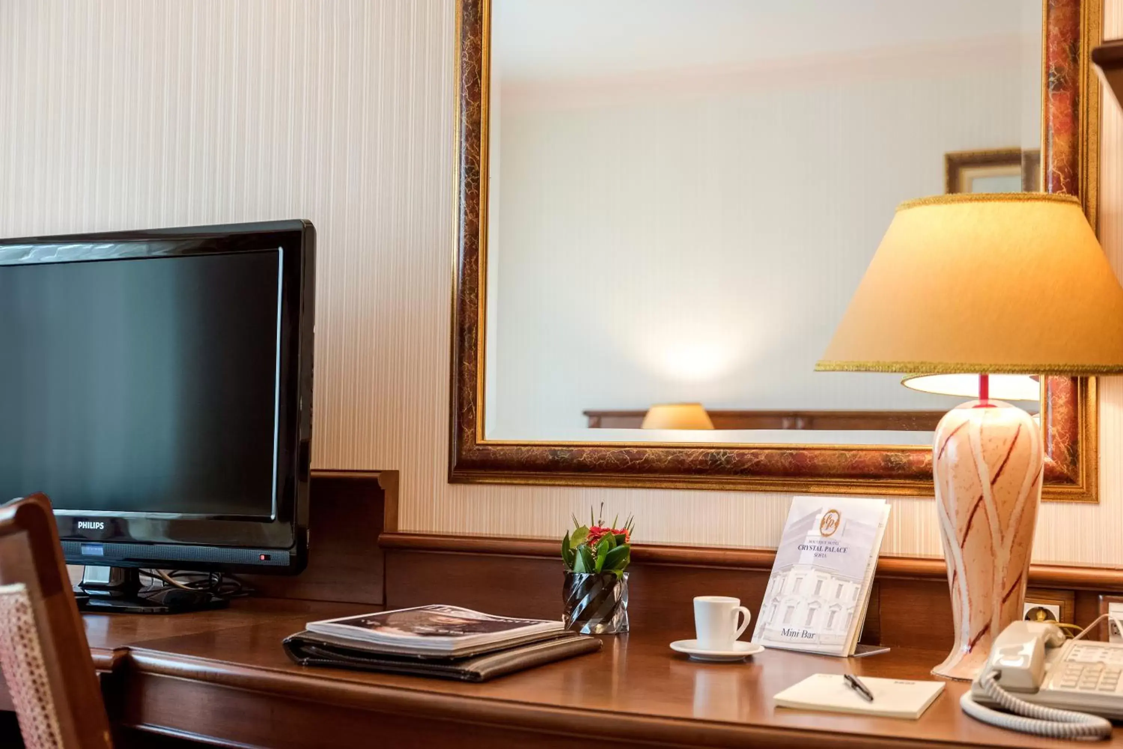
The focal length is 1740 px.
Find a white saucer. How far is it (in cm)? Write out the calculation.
Position in the image: (718, 655)
Edge pixels: (670, 648), (760, 651)
Size in pixels = √((760 − 670)² + (651 − 648)²) = 90 px
Physical size ≈ 11.6 cm
Distance = focal length × physical size ÷ size in pixels = 1740 × 11.6 ÷ 90 = 224.3 cm
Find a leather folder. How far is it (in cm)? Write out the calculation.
Position in the image: (439, 664)
Edge pixels: (289, 655), (599, 648)
Size in pixels = √((599 − 289)² + (655 − 648)²) = 310 px
Physical size ≈ 38.4 cm
Distance = focal length × physical size ÷ size in pixels = 1740 × 38.4 ÷ 310 = 215.5 cm
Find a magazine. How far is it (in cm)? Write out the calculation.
Position in the image: (432, 630)
Edge pixels: (307, 628), (563, 628)
Size in pixels = 563 − 307 = 256 px
Physical size ≈ 32.7 cm
Distance = focal length × physical size ÷ size in pixels = 1740 × 32.7 ÷ 256 = 222.3 cm
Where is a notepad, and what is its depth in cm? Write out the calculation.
Position in the image: (852, 701)
Edge pixels: (778, 694), (936, 696)
Size in pixels = √((936 − 778)² + (696 − 694)²) = 158 px
Physical size ≈ 17.9 cm
Distance = focal length × physical size ÷ size in pixels = 1740 × 17.9 ÷ 158 = 197.1 cm
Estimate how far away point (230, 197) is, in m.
3.077
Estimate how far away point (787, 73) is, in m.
2.637
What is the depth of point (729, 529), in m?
2.610
